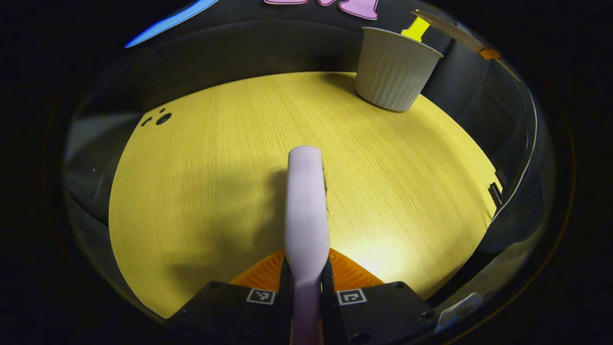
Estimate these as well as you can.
**Question:** Estimate the distance between the camera and the garbage bin at (394, 71). Answer in mm.
**Answer:** 254

**Question:** quick check: the small broom at (305, 203) or the bench at (208, 183) closer to cam?
**Answer:** small broom

**Question:** i need the depth for the point at (267, 71)
Answer in mm.
**Answer:** 394

**Question:** Tell me the distance from the viewpoint to the point at (347, 96). Answer in mm.
**Answer:** 370

**Question:** Compare the depth of the point at (325, 287) and the point at (322, 67); which is closer to the camera?
**Answer:** point at (325, 287)

**Question:** Say the depth of the point at (329, 257). Answer in mm.
**Answer:** 113

**Question:** Say whether the point at (317, 221) sits closer to the lens than the point at (396, 228) does.
**Answer:** yep

